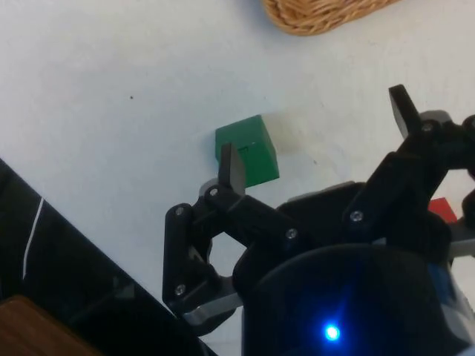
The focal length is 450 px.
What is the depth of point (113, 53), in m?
0.417
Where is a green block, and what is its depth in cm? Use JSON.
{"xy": [248, 133], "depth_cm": 43.8}
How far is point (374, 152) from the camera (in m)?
0.490
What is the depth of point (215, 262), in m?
0.592
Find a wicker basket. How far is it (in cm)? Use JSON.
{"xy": [300, 18], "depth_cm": 34.5}
